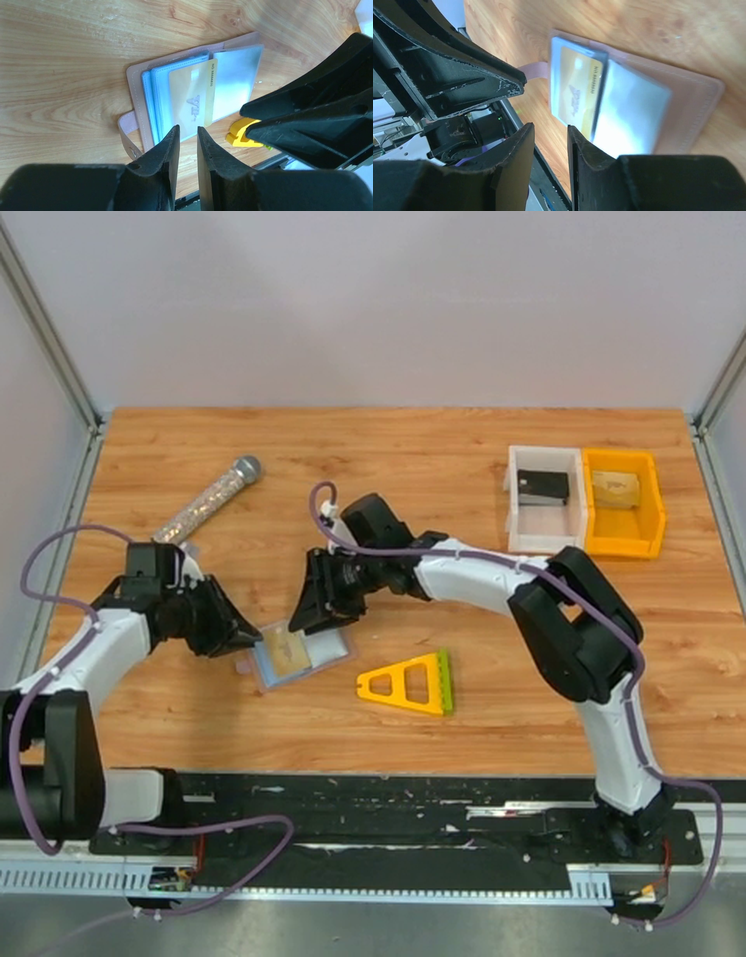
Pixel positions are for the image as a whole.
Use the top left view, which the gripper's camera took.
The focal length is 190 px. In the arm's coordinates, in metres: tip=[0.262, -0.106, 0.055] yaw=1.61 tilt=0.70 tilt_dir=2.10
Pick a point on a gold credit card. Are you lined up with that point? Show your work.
Gold credit card: pixel (192, 99)
Spot straight below the gripper: (163, 107)
Gap right in the picture: about 0.032 m
Gap up in the picture: about 0.000 m
Picture right, in the arm's axes = (cos(yaw), sin(yaw)) = (cos(1.61), sin(1.61)) = (-0.039, 0.999)
Picture up, in the arm's axes = (-sin(yaw), cos(yaw)) = (-0.999, -0.039)
Move = gap right * picture right + gap up * picture up = 0.032 * (-0.039, 0.999) + 0.000 * (-0.999, -0.039) = (-0.001, 0.032) m
Goal = tip + move = (0.262, -0.106) + (-0.001, 0.032) = (0.261, -0.074) m
Length of the move = sqrt((-0.001)^2 + 0.032^2) = 0.032 m
Lined up (within 0.02 m)? 0.032 >= 0.02, so no
